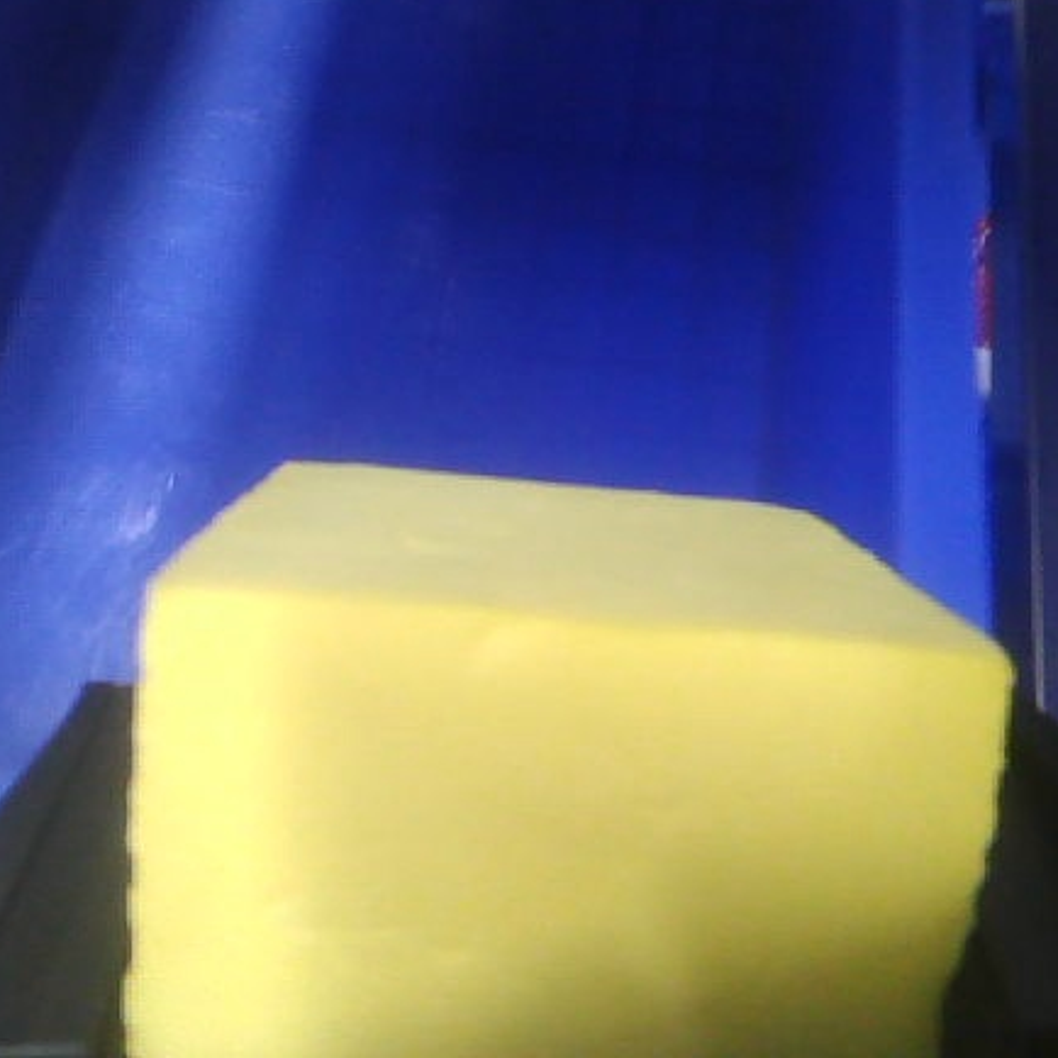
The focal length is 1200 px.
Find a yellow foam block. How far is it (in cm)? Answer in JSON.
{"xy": [561, 791], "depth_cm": 7.4}
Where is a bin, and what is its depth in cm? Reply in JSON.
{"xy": [488, 205], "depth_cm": 47.0}
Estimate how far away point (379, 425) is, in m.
0.431
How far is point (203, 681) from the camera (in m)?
0.071
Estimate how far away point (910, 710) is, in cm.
7.5
